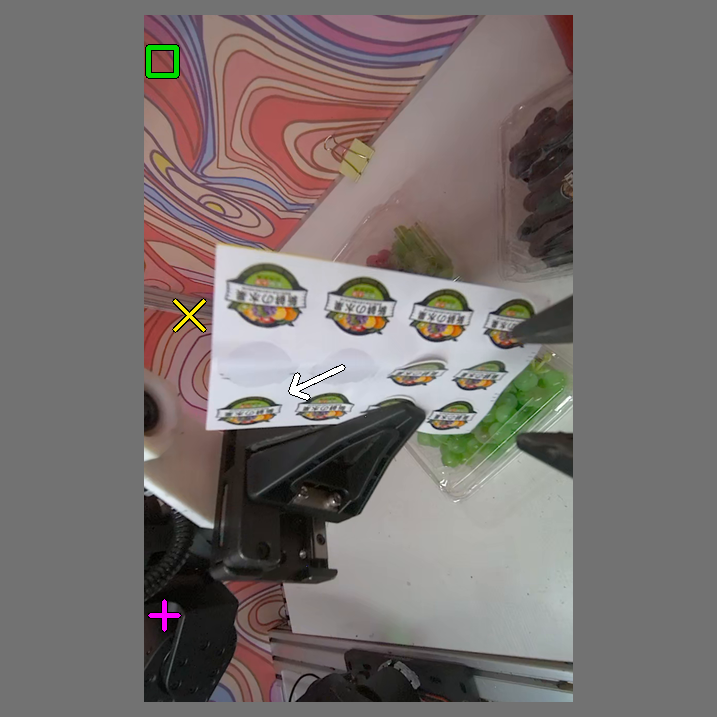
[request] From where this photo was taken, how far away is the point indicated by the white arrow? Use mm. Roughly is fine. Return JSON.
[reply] {"answer_mm": 132}
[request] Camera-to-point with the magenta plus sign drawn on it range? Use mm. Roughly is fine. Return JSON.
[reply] {"answer_mm": 203}
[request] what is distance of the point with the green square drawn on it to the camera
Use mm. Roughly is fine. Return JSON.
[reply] {"answer_mm": 458}
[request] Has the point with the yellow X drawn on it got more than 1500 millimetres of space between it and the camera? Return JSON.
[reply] {"answer": false}
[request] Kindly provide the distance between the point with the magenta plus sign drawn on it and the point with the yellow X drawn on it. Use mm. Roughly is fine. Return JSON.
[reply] {"answer_mm": 755}
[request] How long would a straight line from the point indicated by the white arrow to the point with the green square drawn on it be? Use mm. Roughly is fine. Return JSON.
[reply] {"answer_mm": 549}
